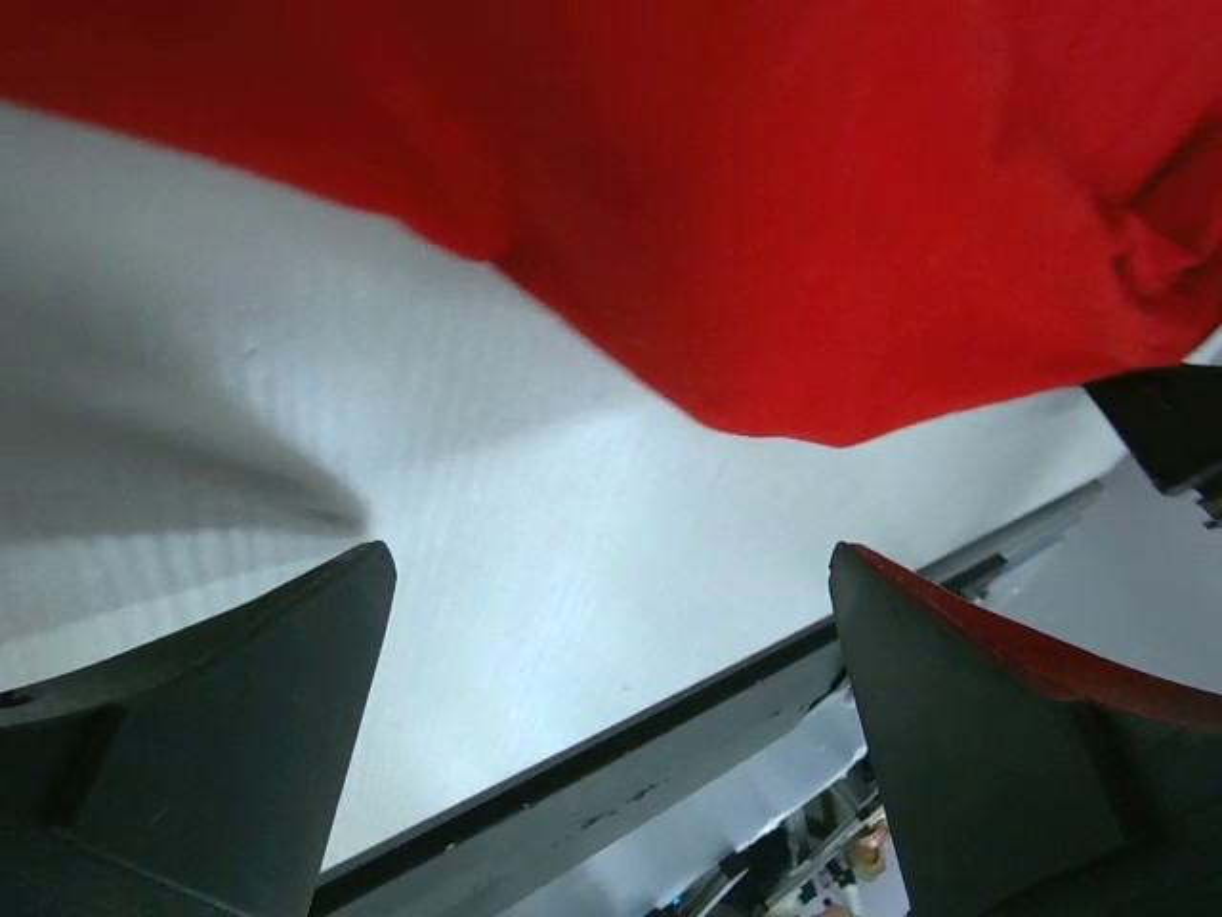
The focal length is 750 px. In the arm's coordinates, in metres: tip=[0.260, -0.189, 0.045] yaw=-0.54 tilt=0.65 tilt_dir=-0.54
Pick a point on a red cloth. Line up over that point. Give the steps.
Red cloth: at (846, 220)
Where the gripper would land: (527, 467)
Error right in the image ≈ 0.065 m
Error up in the image ≈ 0.045 m
Image right, in the arm's axes = (cos(yaw), sin(yaw)) = (cos(-0.54), sin(-0.54)) = (0.858, -0.514)
Image up, in the arm's axes = (-sin(yaw), cos(yaw)) = (0.514, 0.858)
Move = error right · image right + error up · image up = 0.065 · (0.858, -0.514) + 0.045 · (0.514, 0.858) = (0.079, 0.005) m
New position = tip + move = (0.260, -0.189) + (0.079, 0.005) = (0.339, -0.184) m
Distance to move = √(0.079² + 0.005²) = 0.079 m
Lined up to begin with (within 0.02 m)? 0.079 ≥ 0.02, so no
